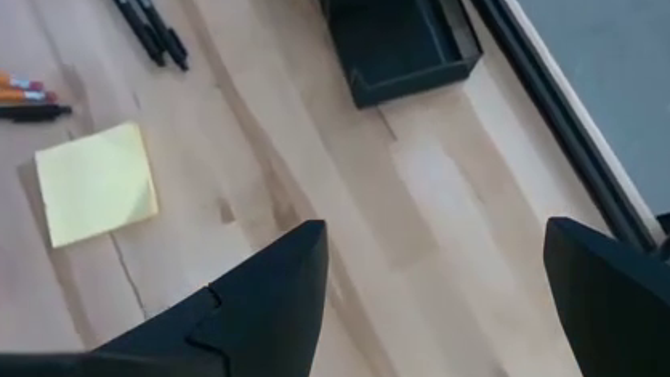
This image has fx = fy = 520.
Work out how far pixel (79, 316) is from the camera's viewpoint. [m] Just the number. 0.40
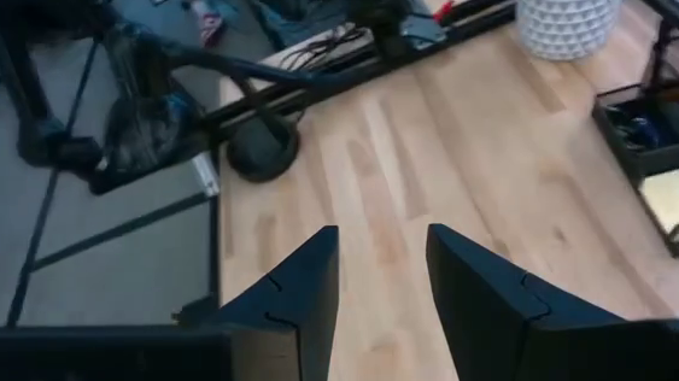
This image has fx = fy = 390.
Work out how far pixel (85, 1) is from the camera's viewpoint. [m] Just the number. 0.47
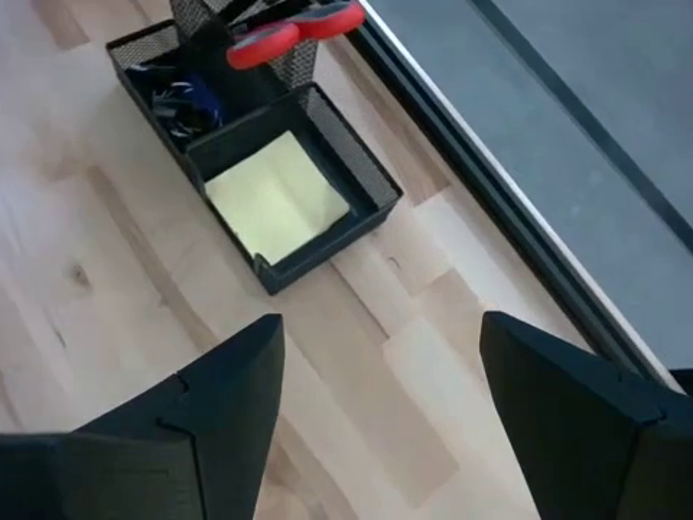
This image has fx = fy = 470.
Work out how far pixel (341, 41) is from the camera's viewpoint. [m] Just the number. 0.40
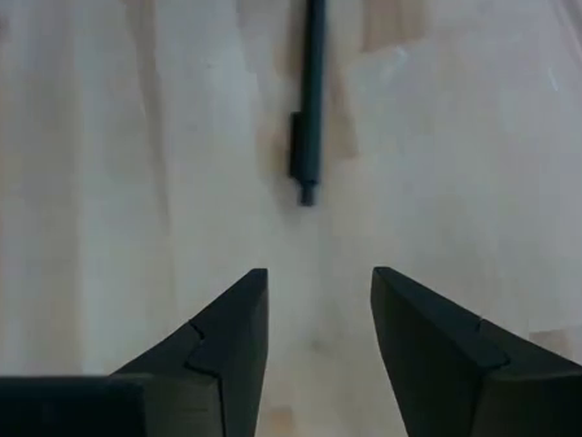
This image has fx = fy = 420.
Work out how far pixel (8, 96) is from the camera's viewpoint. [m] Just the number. 0.23
